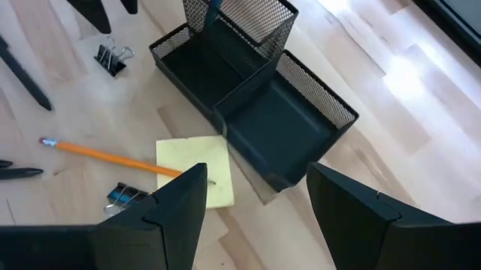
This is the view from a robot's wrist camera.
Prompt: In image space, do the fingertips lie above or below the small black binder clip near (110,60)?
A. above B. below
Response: B.

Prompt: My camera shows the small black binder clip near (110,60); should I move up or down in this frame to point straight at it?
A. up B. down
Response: A.

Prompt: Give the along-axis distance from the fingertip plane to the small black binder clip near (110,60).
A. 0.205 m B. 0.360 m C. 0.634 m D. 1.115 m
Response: A.

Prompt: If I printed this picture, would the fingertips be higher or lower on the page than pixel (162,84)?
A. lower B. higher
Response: A.

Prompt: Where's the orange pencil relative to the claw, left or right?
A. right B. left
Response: B.

